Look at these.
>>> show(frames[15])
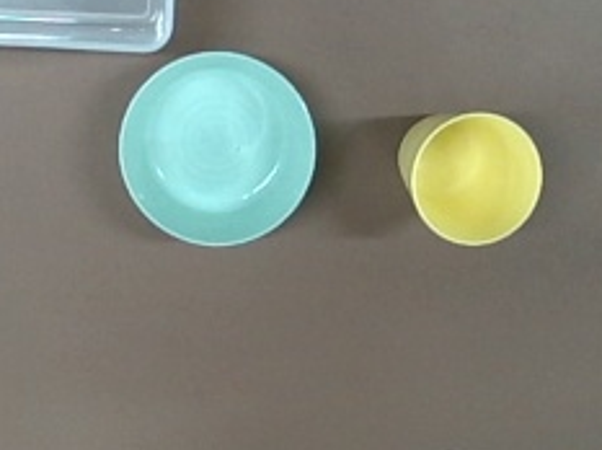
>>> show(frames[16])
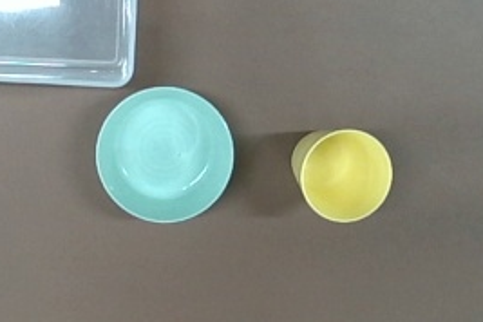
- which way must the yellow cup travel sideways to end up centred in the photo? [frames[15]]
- left
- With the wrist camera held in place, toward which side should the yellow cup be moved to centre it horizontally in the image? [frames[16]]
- left
